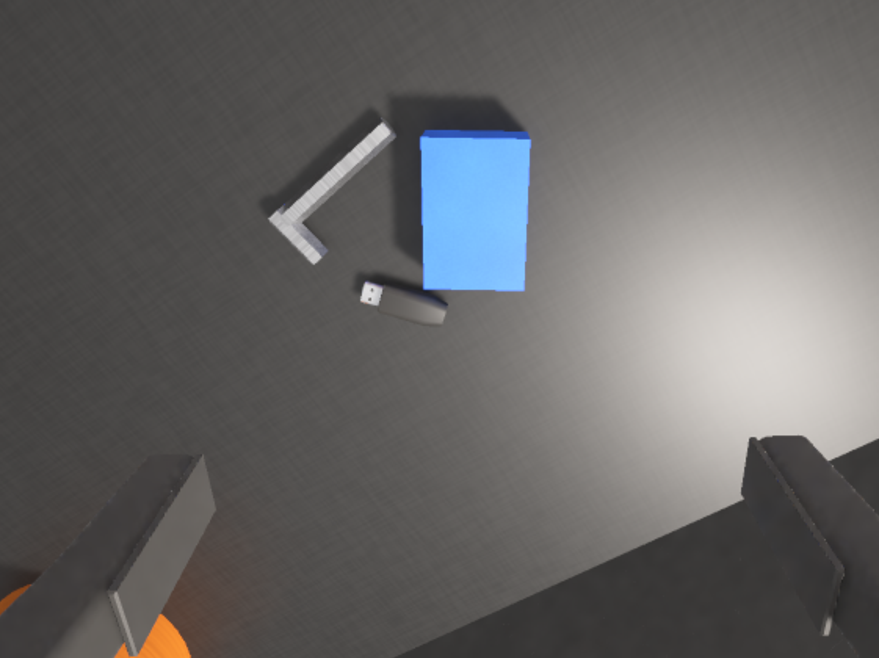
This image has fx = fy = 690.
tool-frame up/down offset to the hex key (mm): 20 up
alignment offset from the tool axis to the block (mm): 0 left; 16 up
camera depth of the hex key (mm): 228
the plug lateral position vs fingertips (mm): 26 left
